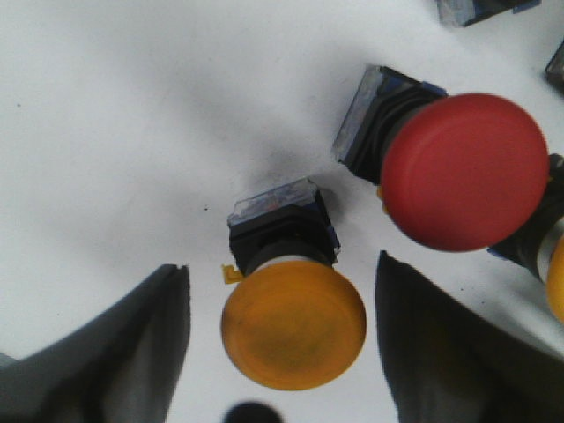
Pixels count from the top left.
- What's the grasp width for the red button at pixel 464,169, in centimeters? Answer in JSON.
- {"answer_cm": 3.7}
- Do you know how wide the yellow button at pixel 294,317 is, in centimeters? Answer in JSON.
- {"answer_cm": 3.7}
